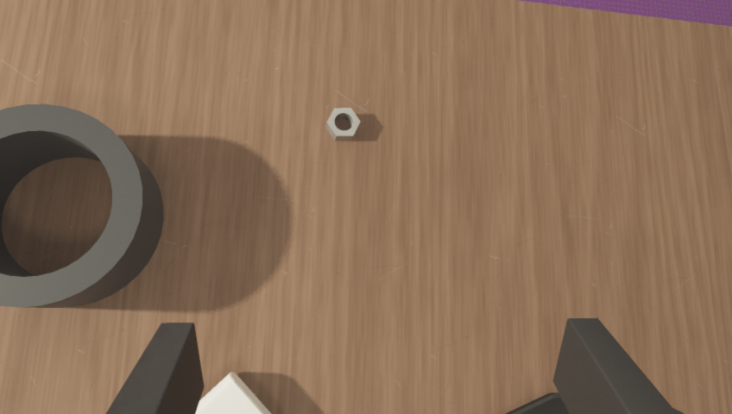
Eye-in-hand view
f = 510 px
For alignment with the roll of tape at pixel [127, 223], the direction of travel is left.
I need to move sideways to line up with the spot at pixel [174, 22], and the move is 12 cm left.
In the left-right direction, the spot at pixel [343, 137] is displaced from the claw by 1 cm left.
The fingertips would come level with the roll of tape after a forward move of 14 cm.
The estimated depth of the nut from the camera is 34 cm.
The lateral shift required before the jaws line up with the spot at pixel [205, 270] is 10 cm left.
